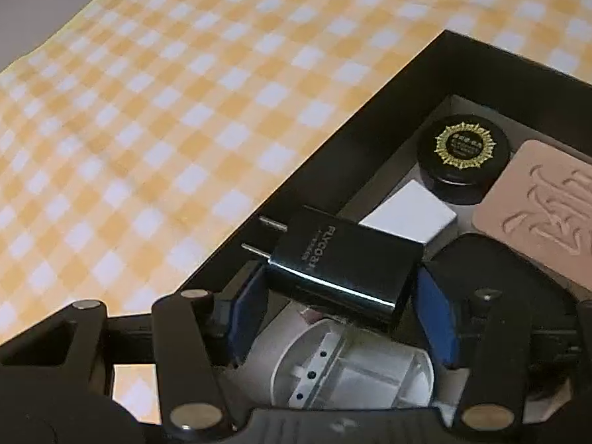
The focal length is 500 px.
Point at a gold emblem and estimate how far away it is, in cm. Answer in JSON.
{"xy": [459, 150], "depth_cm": 25.6}
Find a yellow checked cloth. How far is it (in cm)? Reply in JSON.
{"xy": [98, 169], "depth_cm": 32.6}
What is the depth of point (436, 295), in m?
0.121
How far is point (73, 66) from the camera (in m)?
0.412
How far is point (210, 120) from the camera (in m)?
0.335
